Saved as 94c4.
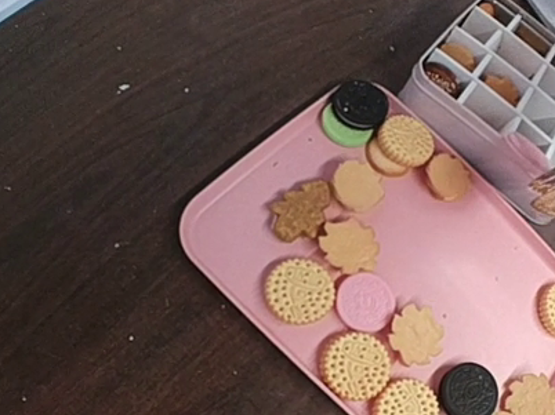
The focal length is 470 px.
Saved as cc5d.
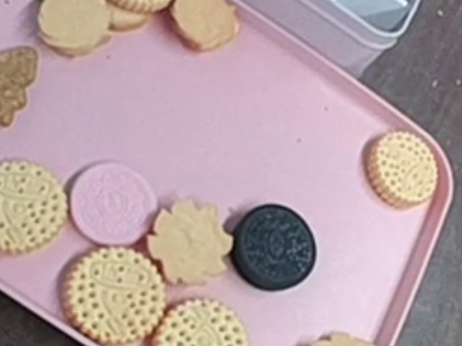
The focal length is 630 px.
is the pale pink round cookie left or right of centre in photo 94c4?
Right

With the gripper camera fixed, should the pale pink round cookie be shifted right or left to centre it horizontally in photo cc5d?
Right

